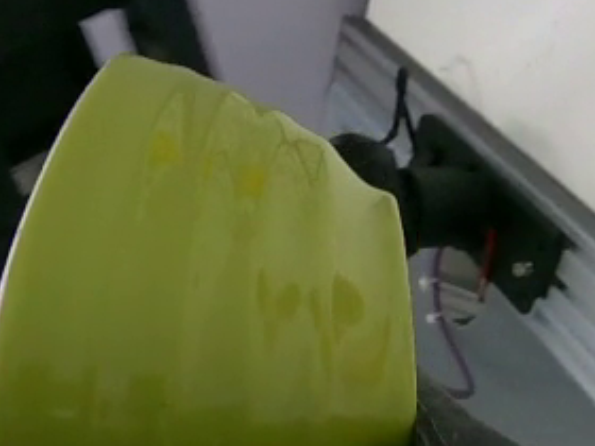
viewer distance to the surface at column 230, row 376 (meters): 0.099
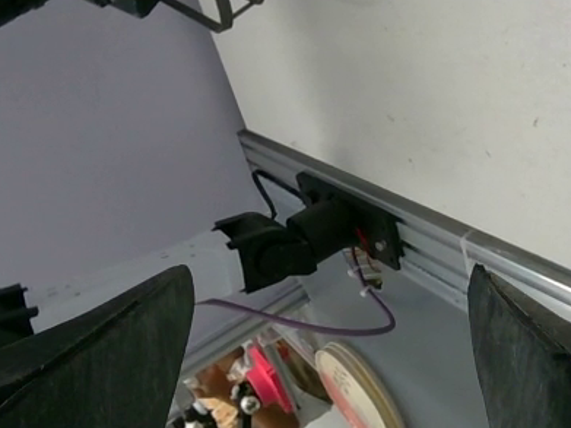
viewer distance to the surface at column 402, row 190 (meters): 0.538
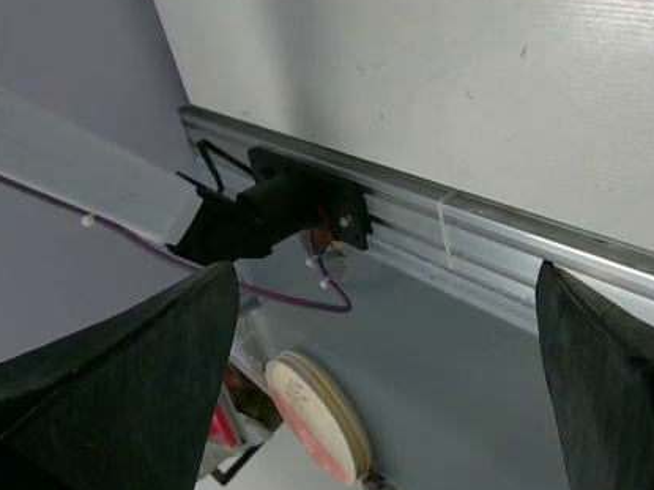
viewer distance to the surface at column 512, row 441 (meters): 0.556
